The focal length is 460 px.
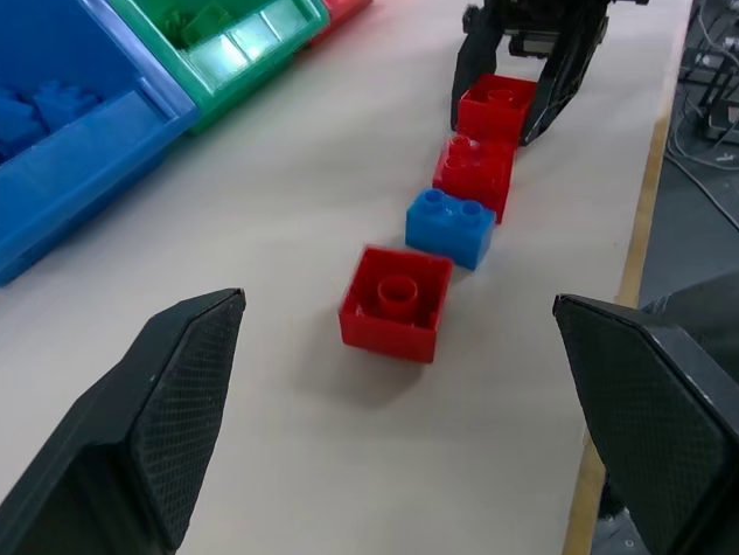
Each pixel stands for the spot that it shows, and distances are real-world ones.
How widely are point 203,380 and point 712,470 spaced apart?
7.6 centimetres

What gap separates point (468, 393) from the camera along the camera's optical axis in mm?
142

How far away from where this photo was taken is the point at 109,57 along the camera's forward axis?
20.8 cm

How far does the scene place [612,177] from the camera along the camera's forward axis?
8.12 inches

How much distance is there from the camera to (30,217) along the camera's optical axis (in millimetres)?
170

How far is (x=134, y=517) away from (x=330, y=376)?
0.093 metres

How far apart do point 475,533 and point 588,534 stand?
1.15 inches

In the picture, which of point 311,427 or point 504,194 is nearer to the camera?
point 311,427

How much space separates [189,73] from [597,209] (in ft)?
0.646

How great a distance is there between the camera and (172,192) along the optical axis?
223mm

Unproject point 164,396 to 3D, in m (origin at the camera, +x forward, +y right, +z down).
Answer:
(0.064, -0.029, 0.017)

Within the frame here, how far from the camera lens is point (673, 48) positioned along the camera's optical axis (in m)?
0.284

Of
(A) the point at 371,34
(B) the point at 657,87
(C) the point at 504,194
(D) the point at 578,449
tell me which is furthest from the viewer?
(A) the point at 371,34

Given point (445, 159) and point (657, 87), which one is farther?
point (657, 87)

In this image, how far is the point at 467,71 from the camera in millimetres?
240

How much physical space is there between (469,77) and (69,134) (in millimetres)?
189

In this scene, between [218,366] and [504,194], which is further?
[504,194]

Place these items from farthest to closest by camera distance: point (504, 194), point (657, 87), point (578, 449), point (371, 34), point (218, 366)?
point (371, 34) > point (657, 87) > point (504, 194) > point (578, 449) > point (218, 366)

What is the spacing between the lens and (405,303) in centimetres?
14.6

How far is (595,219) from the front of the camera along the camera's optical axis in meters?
0.191

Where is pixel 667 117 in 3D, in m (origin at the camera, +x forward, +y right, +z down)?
(0.234, 0.153, -0.082)

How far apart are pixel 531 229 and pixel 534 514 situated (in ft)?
0.365

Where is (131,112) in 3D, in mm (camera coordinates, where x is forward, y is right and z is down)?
(201, -105, -73)
